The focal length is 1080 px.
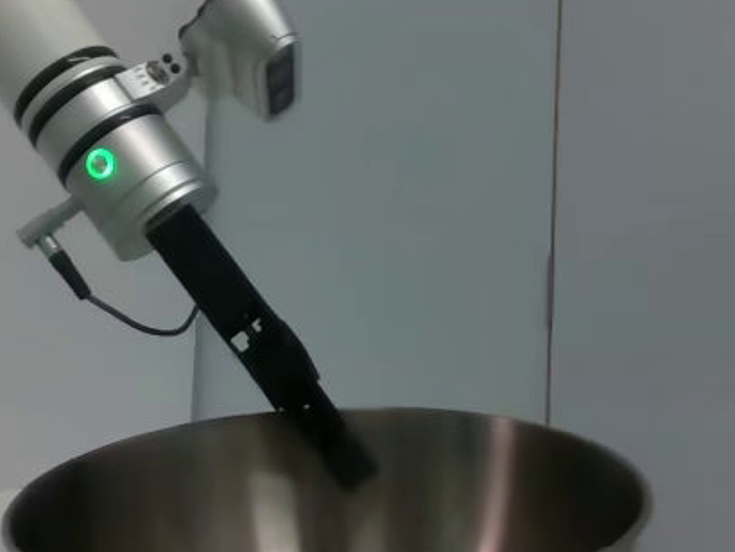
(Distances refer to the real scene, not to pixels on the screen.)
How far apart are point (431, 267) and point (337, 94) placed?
182 mm

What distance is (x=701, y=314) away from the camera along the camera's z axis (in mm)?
659

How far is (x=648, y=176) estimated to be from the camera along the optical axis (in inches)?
27.06

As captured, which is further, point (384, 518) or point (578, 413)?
point (578, 413)

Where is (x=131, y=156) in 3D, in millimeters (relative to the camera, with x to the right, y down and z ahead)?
(-104, -53, 475)

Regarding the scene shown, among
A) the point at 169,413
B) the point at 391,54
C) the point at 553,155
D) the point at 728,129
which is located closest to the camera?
the point at 728,129

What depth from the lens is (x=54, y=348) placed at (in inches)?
36.30

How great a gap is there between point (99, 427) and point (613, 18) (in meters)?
0.554

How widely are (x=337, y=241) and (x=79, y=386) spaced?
0.264 m

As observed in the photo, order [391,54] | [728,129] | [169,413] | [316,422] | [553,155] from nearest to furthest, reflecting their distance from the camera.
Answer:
[316,422], [728,129], [553,155], [391,54], [169,413]

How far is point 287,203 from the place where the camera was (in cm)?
94.4

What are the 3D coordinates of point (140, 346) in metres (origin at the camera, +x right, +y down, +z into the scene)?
(-0.208, 0.065, 0.985)

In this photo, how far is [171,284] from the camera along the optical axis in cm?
101.4

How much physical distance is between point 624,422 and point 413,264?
0.212 m

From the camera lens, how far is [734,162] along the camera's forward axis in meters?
0.647

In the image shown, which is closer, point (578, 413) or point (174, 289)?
point (578, 413)

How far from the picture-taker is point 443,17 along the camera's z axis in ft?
2.689

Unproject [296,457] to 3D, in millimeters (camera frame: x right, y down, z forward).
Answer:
(-33, 85, 506)

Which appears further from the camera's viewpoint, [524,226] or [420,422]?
[524,226]

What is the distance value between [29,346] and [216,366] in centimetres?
18.2

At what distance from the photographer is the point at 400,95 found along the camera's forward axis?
2.781ft

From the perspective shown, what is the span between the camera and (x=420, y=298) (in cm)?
82.5

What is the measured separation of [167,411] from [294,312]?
0.177 metres
